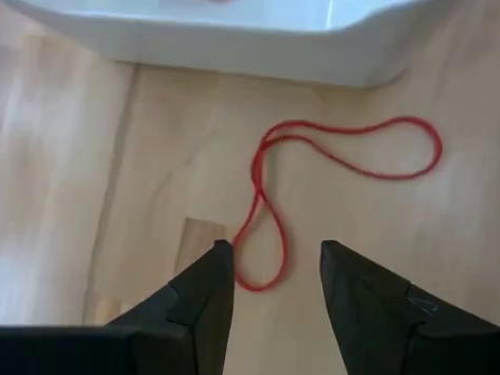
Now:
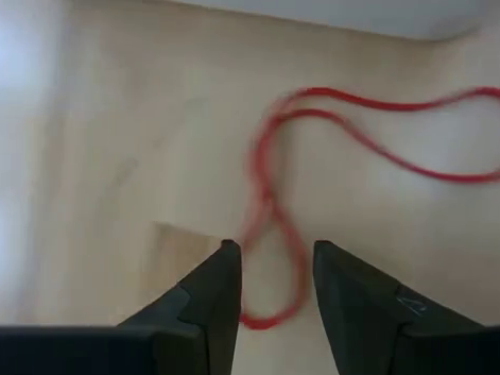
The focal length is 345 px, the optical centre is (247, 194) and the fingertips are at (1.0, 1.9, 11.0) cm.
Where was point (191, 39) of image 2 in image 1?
[211, 92]
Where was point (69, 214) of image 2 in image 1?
[125, 211]
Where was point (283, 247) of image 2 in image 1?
[276, 230]
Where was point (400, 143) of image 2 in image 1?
[352, 155]
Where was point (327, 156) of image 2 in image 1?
[303, 166]
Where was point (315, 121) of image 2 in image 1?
[294, 143]
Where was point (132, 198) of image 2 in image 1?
[168, 199]
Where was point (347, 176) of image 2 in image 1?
[317, 179]
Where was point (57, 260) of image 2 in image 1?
[115, 245]
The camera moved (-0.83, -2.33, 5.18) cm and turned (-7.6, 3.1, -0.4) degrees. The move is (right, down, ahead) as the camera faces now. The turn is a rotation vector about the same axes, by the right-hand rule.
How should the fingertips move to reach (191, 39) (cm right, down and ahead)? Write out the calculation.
In image 1: (211, 92)
Lens distortion: small
Corrected for the turn = (211, 92) rotated by (7.6, -3.1, 0.4) degrees = (191, 39)
Shift in x = 191 - 191 = 0 px, too small to triangulate
Depth by eye ≈ 12.0 cm
Right of the camera = (x - centre x) * depth / focal length = (191 - 247) * 12.0 / 345 = -1.9 cm
Down from the camera = (y - centre y) * depth / focal length = (39 - 194) * 12.0 / 345 = -5.4 cm
From the fingertips = (right, down, depth) - fingertips = (-1.9, -5.4, 12.0) - (1.0, 1.9, 11.0) = (-2.9, -7.3, 1.0) cm
Is that point where the fingertips would close? no
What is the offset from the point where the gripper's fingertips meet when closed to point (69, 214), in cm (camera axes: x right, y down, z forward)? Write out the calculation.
In image 1: (125, 211)
Lens distortion: small
Corrected for the turn = (125, 211) rotated by (7.6, -3.1, 0.4) degrees = (103, 164)
Shift in y = 164 - 214 = -50 px
Pixels from centre = 164 - 194 = -30 px
Depth = (focal length * move down - pixels from centre * move ahead) / shift = (345 * (-2.33) - (-30) * 5.18) / (-50) = (-803.85 - (-155.4)) / (-50) = -648.45 / (-50) = 13.0 cm
Right of the camera = (x - centre x) * depth / focal length = (69 - 247) * 13.0 / 345 = -6.7 cm
Down from the camera = (y - centre y) * depth / focal length = (214 - 194) * 13.0 / 345 = 0.8 cm
From the fingertips = (right, down, depth) - fingertips = (-6.7, 0.8, 13.0) - (1.0, 1.9, 11.0) = (-7.7, -1.1, 2.0) cm
Is that point where the fingertips would close? no
